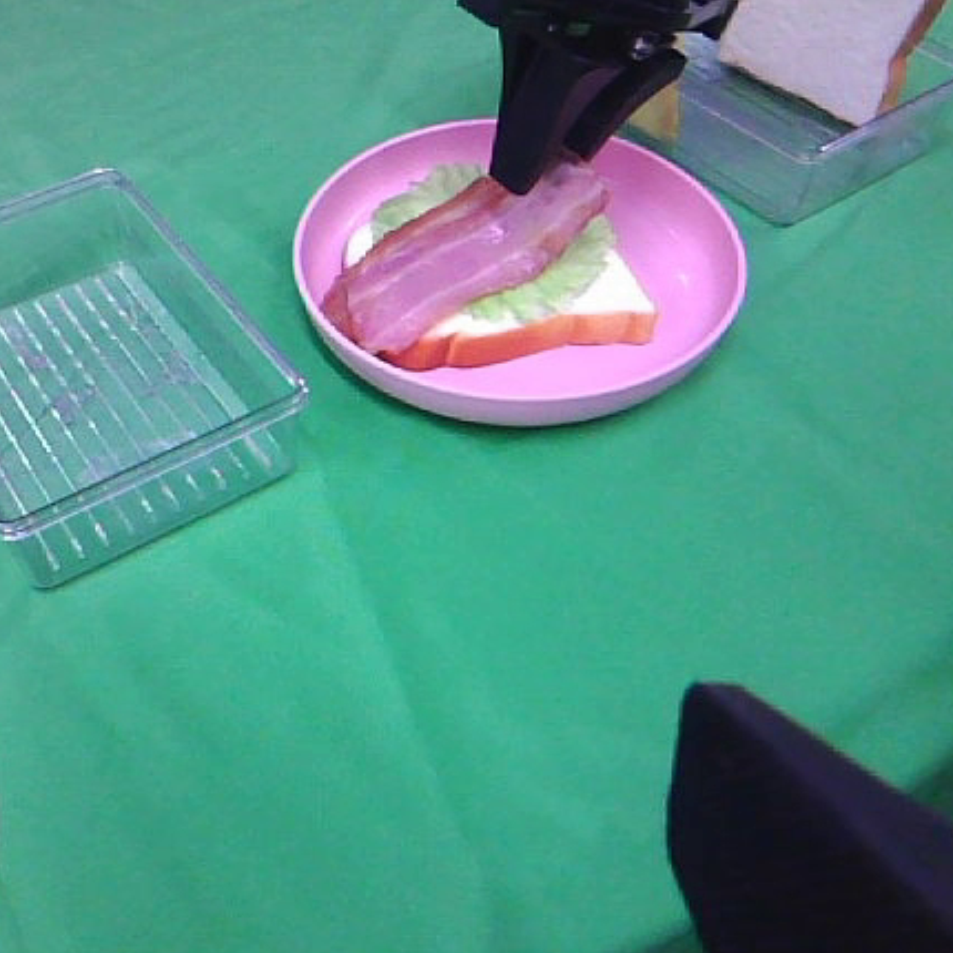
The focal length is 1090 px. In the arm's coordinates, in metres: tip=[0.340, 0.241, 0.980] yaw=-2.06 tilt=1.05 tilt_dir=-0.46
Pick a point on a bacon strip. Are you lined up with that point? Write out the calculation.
Bacon strip: at (479, 244)
Spot straight below the gripper: below the image
Error right in the image ≈ 0.069 m
Error up in the image ≈ 0.358 m
Image right, in the arm's axes = (cos(yaw), sin(yaw)) = (cos(-2.06), sin(-2.06)) = (-0.470, -0.883)
Image up, in the arm's axes = (-sin(yaw), cos(yaw)) = (0.883, -0.470)
Move = error right * image right + error up * image up = 0.069 * (-0.470, -0.883) + 0.358 * (0.883, -0.470) = (0.284, -0.229) m
New position = tip + move = (0.340, 0.241) + (0.284, -0.229) = (0.624, 0.012) m
Length of the move = sqrt(0.284^2 + (-0.229)^2) = 0.365 m
Lined up (within 0.02 m)? 0.365 >= 0.02, so no
